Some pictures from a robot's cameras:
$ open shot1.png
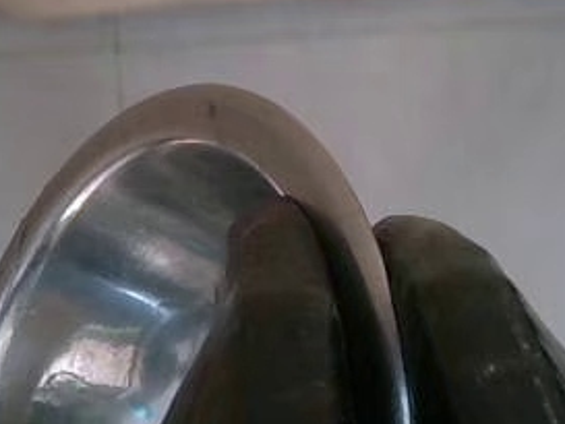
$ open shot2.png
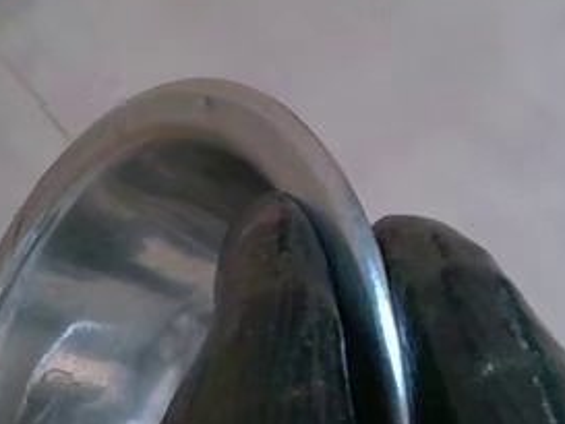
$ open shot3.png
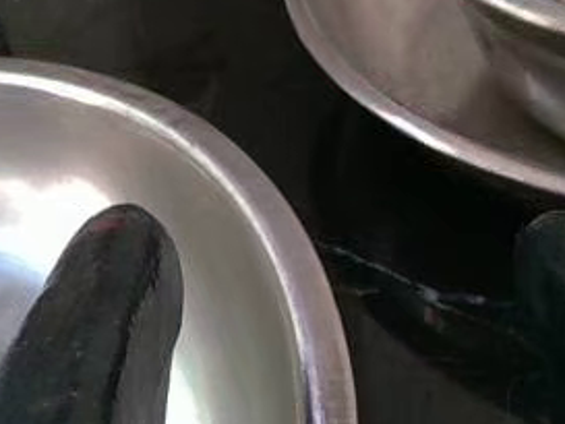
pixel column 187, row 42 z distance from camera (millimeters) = 239
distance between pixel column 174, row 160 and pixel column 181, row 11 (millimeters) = 120
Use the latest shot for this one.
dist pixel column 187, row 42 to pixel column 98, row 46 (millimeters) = 29
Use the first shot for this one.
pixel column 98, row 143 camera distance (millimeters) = 156
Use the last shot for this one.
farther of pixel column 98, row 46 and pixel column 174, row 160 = pixel column 98, row 46
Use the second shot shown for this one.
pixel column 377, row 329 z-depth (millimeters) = 75
